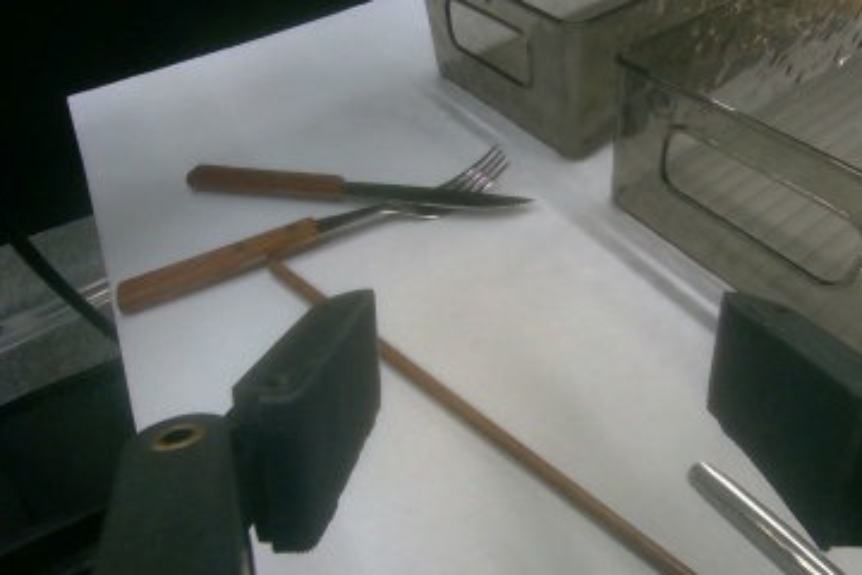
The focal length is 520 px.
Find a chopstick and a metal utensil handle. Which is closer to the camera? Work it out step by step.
Chopstick: pixel (587, 506), depth ≈ 17.2 cm
Metal utensil handle: pixel (204, 269), depth ≈ 25.2 cm
Comparison: 17.2 < 25.2
Closer to the camera: chopstick
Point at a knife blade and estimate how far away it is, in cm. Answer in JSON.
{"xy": [211, 178], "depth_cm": 30.3}
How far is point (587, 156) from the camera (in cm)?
29.5
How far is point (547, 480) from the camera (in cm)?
18.0
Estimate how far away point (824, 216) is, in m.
0.24
